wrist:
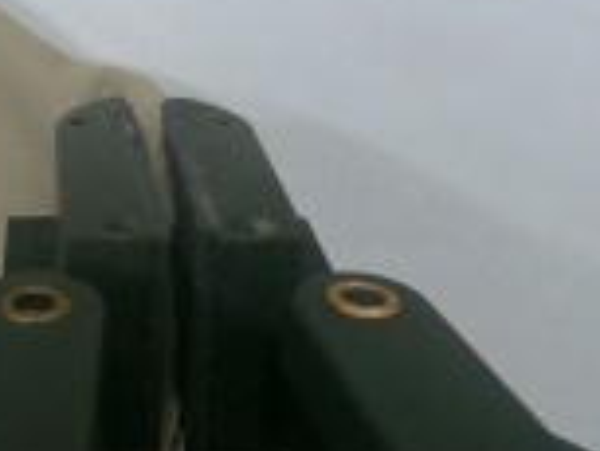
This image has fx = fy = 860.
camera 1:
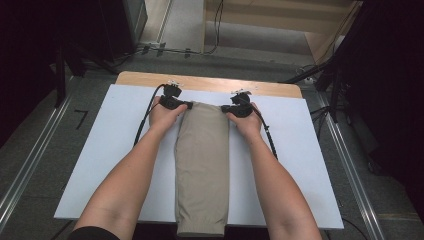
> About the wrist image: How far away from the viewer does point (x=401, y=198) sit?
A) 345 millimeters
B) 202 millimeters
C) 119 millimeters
C
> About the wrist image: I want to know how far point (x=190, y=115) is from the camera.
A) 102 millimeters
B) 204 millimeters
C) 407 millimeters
A
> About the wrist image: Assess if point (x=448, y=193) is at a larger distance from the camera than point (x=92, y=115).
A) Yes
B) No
A
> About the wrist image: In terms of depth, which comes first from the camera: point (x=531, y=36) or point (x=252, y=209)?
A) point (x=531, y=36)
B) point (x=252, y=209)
B
